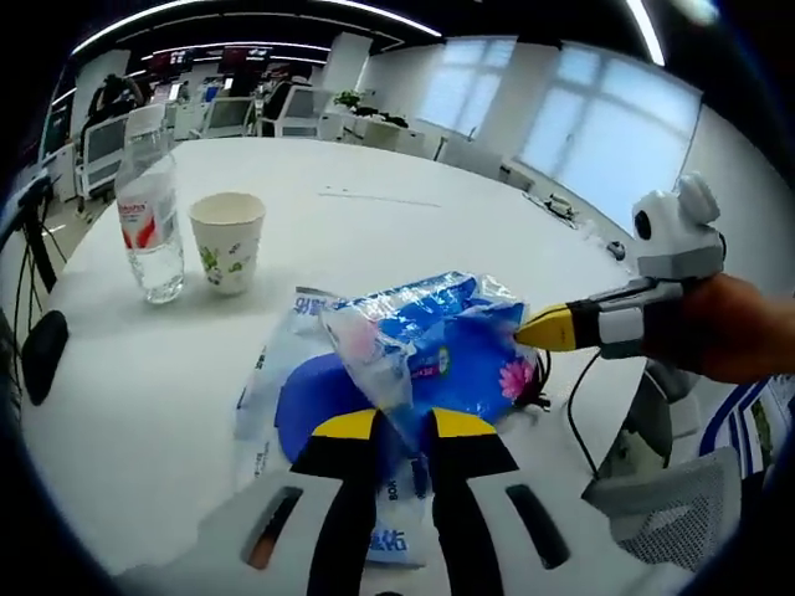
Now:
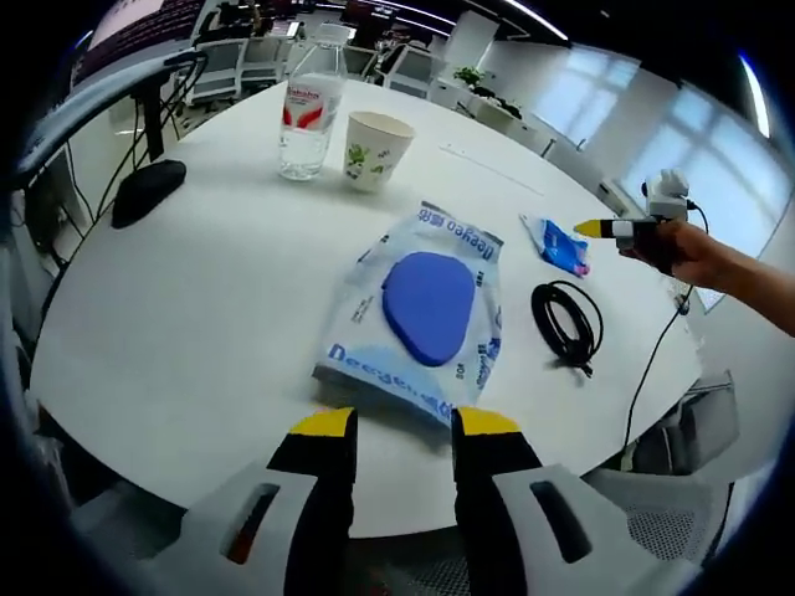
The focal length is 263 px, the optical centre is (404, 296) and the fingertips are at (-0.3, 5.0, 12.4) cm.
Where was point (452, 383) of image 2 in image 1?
[389, 507]
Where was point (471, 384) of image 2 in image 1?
[410, 499]
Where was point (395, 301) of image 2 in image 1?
[291, 439]
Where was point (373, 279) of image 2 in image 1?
[261, 424]
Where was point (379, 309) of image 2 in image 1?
[280, 454]
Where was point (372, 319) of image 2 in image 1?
[276, 466]
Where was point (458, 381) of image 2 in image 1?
[394, 503]
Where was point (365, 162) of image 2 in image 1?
[219, 264]
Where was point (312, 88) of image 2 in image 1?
[137, 199]
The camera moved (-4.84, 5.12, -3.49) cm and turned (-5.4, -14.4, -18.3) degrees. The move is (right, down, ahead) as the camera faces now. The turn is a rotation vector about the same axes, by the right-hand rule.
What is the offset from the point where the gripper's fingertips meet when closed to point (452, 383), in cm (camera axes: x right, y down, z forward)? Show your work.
In image 1: (389, 507)
Lens distortion: too large to triangulate
Depth by eye ≈ 16.9 cm
Right of the camera ≈ 3.2 cm
Down from the camera ≈ 5.9 cm
Offset = (right, down, depth) − fingertips = (3.2, 5.9, 16.9) − (-0.3, 5.0, 12.4) = (3.5, 0.9, 4.5) cm
Between the fingers? no
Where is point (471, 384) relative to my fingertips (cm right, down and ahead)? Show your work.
In image 1: (410, 499)
Lens distortion: too large to triangulate
Depth by eye ≈ 17.2 cm
Right of the camera ≈ 4.6 cm
Down from the camera ≈ 6.1 cm
Offset = (right, down, depth) − fingertips = (4.6, 6.1, 17.2) − (-0.3, 5.0, 12.4) = (4.9, 1.1, 4.8) cm
Between the fingers? no
